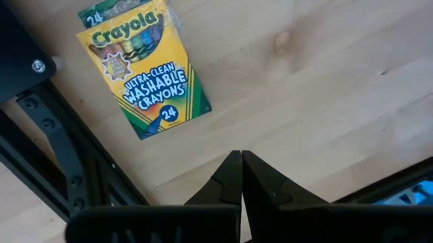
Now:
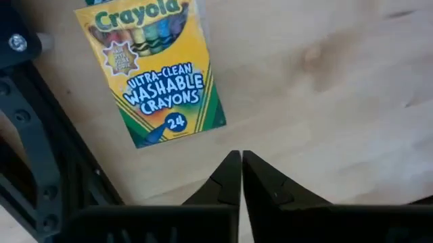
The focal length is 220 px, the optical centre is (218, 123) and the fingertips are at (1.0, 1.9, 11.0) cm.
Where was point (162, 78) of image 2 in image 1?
[152, 78]
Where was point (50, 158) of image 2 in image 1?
[74, 158]
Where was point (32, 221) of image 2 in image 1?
[66, 212]
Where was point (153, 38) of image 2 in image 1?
[139, 46]
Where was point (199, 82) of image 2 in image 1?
[182, 77]
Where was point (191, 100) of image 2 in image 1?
[178, 93]
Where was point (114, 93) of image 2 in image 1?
[116, 95]
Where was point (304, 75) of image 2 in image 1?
[278, 59]
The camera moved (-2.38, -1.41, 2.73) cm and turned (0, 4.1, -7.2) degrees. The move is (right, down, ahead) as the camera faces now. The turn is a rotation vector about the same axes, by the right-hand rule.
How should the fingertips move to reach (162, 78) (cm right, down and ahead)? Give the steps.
Same point in image 1: (152, 78)
Lens distortion: small
Without the rotation = (152, 78) rotated by (0, -4.1, 7.2) degrees = (141, 68)
Parallax in x = 141 − 162 = -21 px
Pixels from centre = 141 − 218 = -77 px
Depth = (focal length × move right − pixels from centre × move ahead) ÷ parallax = (220 × (-2.38) − (-77) × 2.73) ÷ (-21) = (-523.6 − (-210.21)) ÷ (-21) = -313.39 ÷ (-21) = 14.9 cm
Right of the camera = (x − centre x) × depth ÷ focal length = (162 − 218) × 14.9 ÷ 220 = -3.8 cm
Down from the camera = (y − centre y) × depth ÷ focal length = (78 − 123) × 14.9 ÷ 220 = -3.0 cm
From the fingertips = (right, down, depth) − fingertips = (-3.8, -3.0, 14.9) − (1.0, 1.9, 11.0) = (-4.8, -4.9, 3.9) cm
Between the fingers? no
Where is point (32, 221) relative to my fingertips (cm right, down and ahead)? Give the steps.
Same point in image 1: (66, 212)
Lens distortion: small
Without the rotation = (66, 212) rotated by (0, -4.1, 7.2) degrees = (31, 195)
Parallax in y = 195 − 221 = -26 px
Pixels from centre = 195 − 123 = 72 px
Depth = (focal length × move down − pixels from centre × move ahead) ÷ parallax = (220 × (-1.41) − 72 × 2.73) ÷ (-26) = (-310.2 − 196.56) ÷ (-26) = -506.76 ÷ (-26) = 19.5 cm
Right of the camera ≈ -16.7 cm
Down from the camera ≈ 8.8 cm
From the fingertips = (right, down, depth) − fingertips = (-16.7, 8.8, 19.5) − (1.0, 1.9, 11.0) = (-17.7, 6.9, 8.5) cm
Between the fingers? no
